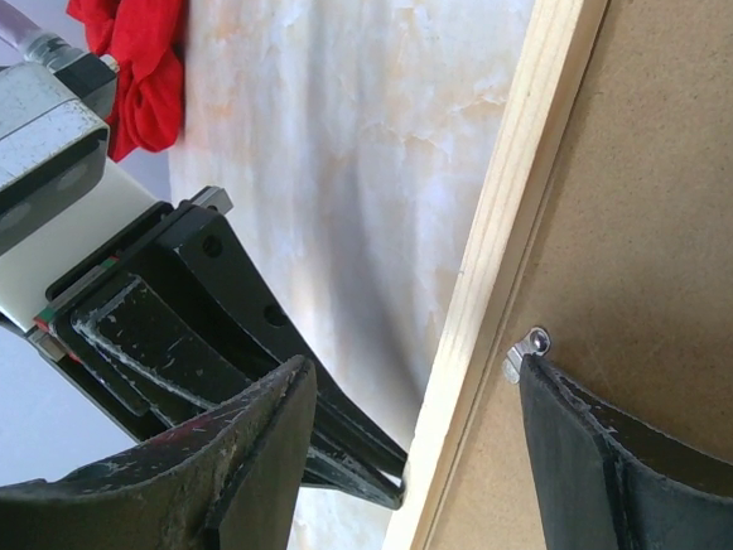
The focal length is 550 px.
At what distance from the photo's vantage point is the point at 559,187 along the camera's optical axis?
13.3 cm

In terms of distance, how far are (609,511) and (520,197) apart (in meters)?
0.082

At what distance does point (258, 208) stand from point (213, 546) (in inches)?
11.68

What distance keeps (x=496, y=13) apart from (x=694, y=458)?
0.441ft

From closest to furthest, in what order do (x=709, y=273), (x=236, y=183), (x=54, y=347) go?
1. (x=709, y=273)
2. (x=54, y=347)
3. (x=236, y=183)

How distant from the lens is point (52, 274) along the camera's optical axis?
0.181m

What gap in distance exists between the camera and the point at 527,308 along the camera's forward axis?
0.481ft

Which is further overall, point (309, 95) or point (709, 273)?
point (309, 95)

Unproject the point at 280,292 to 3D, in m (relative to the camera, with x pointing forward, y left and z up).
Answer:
(0.343, 0.051, -0.011)

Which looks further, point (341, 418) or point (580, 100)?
point (341, 418)

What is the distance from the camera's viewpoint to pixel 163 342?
182 mm

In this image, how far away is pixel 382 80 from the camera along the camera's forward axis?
0.712ft

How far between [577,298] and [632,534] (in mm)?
74

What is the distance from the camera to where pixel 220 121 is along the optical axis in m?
0.412

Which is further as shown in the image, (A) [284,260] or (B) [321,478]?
(A) [284,260]

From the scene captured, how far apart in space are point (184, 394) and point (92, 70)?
0.326ft

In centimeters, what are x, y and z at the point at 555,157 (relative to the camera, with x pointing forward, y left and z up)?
(13.3, -4.7, 3.0)

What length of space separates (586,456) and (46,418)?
68.5cm

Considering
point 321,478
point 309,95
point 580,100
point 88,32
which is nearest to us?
point 580,100

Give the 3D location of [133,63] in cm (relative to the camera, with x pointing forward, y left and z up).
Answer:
(45.6, 18.1, 16.6)

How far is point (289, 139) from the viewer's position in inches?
11.99

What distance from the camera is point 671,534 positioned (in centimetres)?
5.6

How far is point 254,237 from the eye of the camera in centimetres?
37.5
